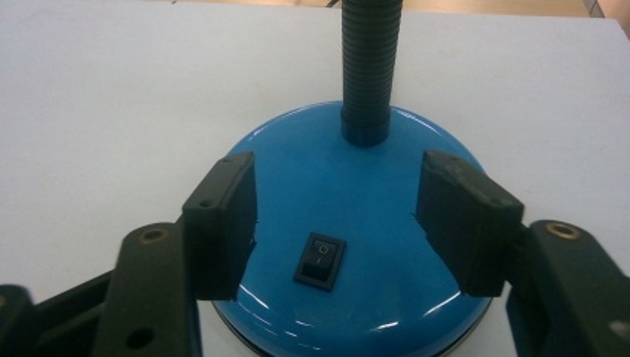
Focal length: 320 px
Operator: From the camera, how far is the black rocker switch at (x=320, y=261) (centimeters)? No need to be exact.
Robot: 12 cm
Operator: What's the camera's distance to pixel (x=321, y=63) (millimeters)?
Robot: 246 mm
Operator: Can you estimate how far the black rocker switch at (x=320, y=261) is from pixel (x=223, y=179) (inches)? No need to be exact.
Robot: 2 in
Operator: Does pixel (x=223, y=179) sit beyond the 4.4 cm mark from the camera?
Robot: Yes
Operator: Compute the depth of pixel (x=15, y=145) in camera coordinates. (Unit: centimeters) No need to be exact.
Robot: 21 cm
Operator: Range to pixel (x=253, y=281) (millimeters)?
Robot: 123 mm
